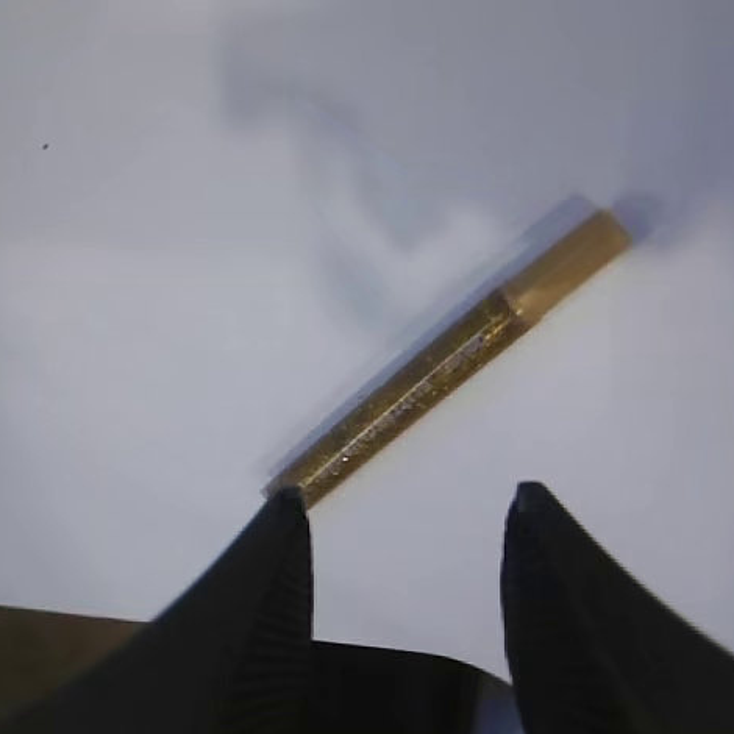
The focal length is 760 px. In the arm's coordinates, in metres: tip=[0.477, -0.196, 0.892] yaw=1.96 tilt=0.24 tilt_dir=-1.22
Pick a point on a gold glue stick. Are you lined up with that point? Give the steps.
Gold glue stick: at (447, 361)
Going straight down, the gripper lands at: (480, 300)
Error right in the image ≈ -0.008 m
Error up in the image ≈ -0.016 m
Image right, in the arm's axes = (cos(yaw), sin(yaw)) = (cos(1.96), sin(1.96)) = (-0.379, 0.925)
Image up, in the arm's axes = (-sin(yaw), cos(yaw)) = (-0.925, -0.379)
Move = error right × image right + error up × image up = -0.008 × (-0.379, 0.925) + (-0.016) × (-0.925, -0.379) = (0.018, -0.001) m
New position = tip + move = (0.477, -0.196) + (0.018, -0.001) = (0.495, -0.197) m
Length of the move = √(0.018² + (-0.001)²) = 0.018 m
Lined up (within 0.02 m)? 0.018 < 0.02, so yes
